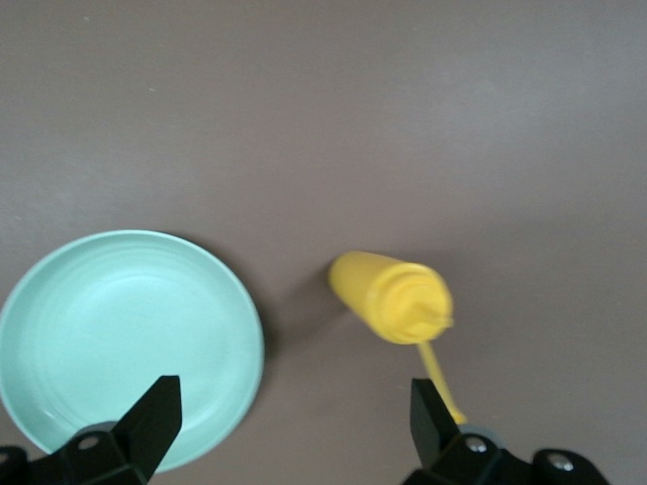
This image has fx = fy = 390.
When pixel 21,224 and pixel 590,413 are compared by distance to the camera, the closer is pixel 21,224.
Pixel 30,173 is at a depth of 12.2 inches.
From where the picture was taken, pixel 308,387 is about 14.1 inches away.
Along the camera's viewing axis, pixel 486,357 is 15.1 inches out.
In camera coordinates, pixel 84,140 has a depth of 12.4 inches.
